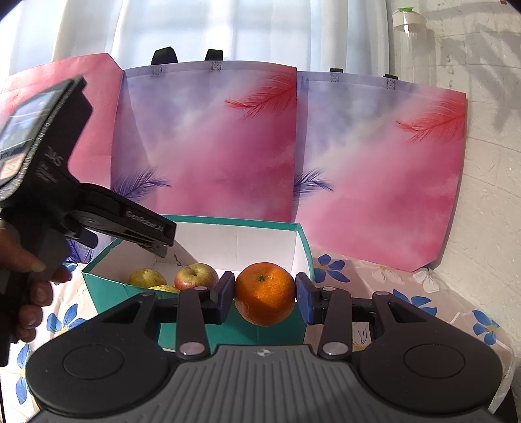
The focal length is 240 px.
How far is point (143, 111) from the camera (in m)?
0.406
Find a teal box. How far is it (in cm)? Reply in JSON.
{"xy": [227, 244], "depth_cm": 43.2}
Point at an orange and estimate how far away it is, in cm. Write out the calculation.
Position in the image: (264, 288)
Edge pixels: (263, 326), (266, 262)
Size in pixels = √((266 − 263)² + (326 − 262)²) = 64 px
Real size ≈ 3.7 cm
Distance from the camera = focal length × real size ÷ size in pixels = 240 × 3.7 ÷ 64 = 13.9 cm
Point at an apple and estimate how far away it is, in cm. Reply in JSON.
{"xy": [198, 273], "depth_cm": 35.0}
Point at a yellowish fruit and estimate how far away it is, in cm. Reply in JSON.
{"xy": [143, 278], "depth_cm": 32.1}
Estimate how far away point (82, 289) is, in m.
0.347
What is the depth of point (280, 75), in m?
0.432
